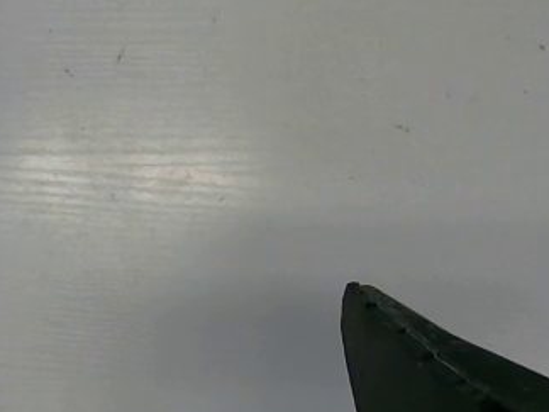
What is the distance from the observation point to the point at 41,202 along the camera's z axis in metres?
0.32

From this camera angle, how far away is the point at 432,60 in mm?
336

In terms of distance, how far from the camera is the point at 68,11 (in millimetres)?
322

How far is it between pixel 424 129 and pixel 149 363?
0.18 meters

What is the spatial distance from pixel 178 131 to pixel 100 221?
0.06 metres

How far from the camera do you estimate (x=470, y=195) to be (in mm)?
336

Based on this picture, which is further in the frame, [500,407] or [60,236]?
[60,236]

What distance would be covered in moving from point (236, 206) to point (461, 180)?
0.11 meters

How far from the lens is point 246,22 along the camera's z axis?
0.33m

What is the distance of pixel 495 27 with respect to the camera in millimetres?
338

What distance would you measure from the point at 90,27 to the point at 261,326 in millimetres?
170

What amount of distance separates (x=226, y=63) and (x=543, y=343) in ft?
0.67

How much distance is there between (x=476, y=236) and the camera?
33.6 cm

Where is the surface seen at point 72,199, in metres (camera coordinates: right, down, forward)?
(-0.100, -0.003, 0.321)

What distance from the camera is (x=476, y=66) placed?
337mm

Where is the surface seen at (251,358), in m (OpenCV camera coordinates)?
(-0.012, 0.075, 0.327)

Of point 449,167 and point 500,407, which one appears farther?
point 449,167

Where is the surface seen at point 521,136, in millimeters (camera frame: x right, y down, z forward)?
(117, -33, 339)

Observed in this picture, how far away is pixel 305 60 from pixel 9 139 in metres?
0.15

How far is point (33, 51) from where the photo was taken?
32.0 centimetres
